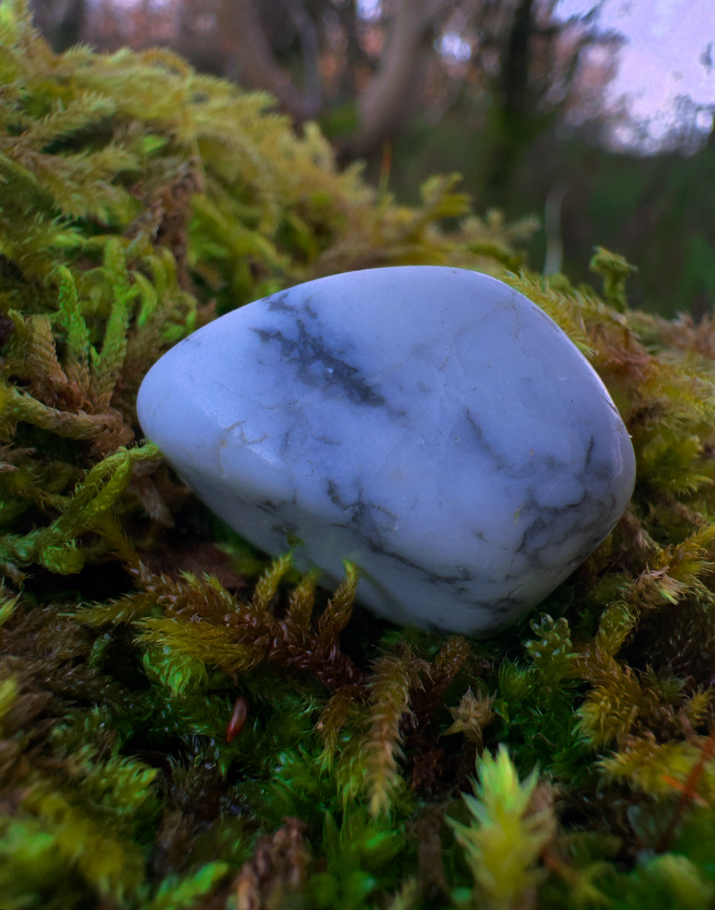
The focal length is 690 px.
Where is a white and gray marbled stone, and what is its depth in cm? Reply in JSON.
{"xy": [400, 440], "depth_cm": 4.1}
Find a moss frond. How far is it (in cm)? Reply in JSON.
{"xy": [387, 722], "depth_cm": 3.6}
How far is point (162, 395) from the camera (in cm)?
4.5
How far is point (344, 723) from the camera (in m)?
0.039
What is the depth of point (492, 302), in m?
0.044
